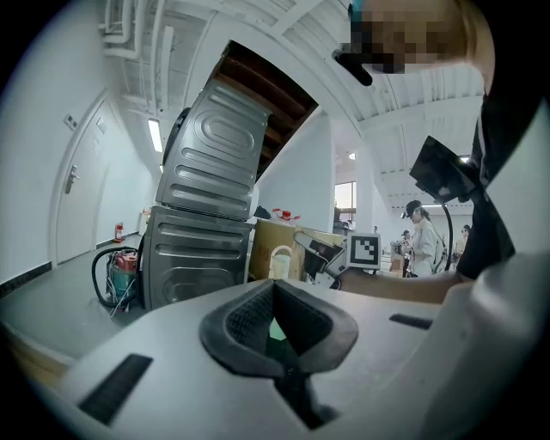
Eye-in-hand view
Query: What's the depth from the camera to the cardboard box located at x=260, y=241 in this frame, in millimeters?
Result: About 996mm.
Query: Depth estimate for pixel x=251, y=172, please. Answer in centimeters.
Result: Approximately 72.1cm.
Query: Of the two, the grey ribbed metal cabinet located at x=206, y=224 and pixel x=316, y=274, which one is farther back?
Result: The grey ribbed metal cabinet located at x=206, y=224 lies farther out.
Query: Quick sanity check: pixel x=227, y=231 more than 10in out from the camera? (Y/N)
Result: Y
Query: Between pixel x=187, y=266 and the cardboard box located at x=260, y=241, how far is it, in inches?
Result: approx 22.3in
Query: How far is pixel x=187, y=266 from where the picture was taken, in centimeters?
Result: It's roughly 51.4cm from the lens.
